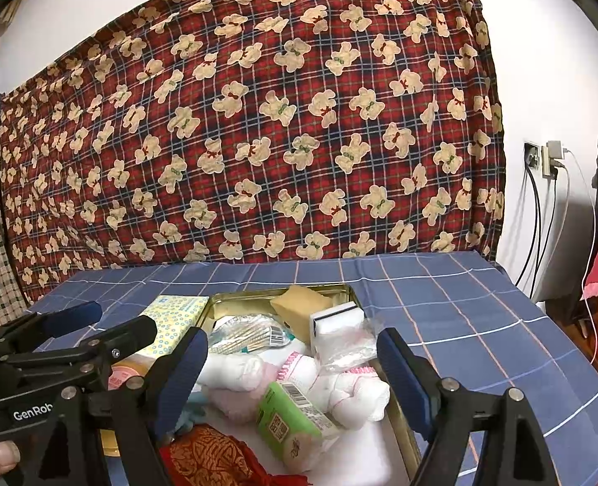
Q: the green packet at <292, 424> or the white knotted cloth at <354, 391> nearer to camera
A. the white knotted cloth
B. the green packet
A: B
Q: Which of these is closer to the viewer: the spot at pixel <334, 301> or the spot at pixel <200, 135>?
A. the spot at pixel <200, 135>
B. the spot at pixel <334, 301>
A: B
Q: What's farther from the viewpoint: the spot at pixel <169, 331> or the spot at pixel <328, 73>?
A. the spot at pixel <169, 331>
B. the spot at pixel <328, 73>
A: B
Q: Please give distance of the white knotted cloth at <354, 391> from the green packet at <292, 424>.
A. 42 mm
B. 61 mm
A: B
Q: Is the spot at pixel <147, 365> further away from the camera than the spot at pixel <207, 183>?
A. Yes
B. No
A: B
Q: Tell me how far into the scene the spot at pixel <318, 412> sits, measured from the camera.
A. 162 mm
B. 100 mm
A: A
